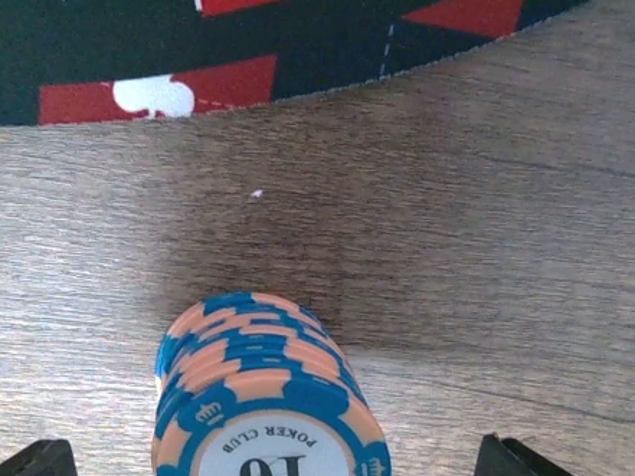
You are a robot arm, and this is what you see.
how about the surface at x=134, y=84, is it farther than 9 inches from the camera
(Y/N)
N
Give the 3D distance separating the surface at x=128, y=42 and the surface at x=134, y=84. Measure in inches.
approx. 0.3 inches
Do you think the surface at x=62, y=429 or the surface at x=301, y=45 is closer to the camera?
the surface at x=301, y=45
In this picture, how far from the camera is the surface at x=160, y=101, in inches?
approx. 4.2 inches
